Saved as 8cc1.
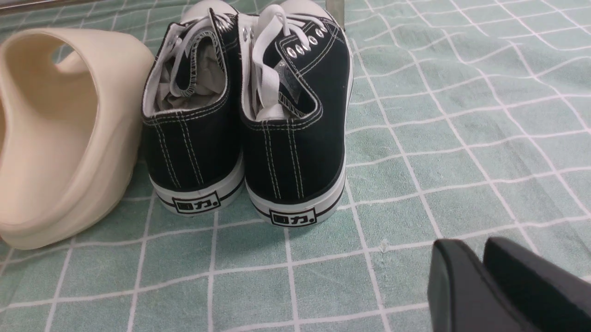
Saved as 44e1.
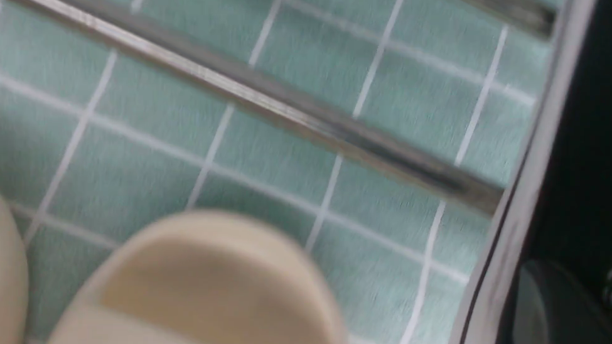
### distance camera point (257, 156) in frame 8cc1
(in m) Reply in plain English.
The depth is 0.213 m.

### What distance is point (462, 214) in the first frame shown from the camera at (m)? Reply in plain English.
Estimated at 0.242 m.

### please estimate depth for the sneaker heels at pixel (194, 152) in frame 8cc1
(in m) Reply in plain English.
The sneaker heels at pixel (194, 152) in frame 8cc1 sits about 0.221 m away.

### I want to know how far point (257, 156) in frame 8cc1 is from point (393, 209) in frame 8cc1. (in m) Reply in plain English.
0.092 m or so.

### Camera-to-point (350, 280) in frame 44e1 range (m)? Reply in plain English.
Close to 0.207 m.

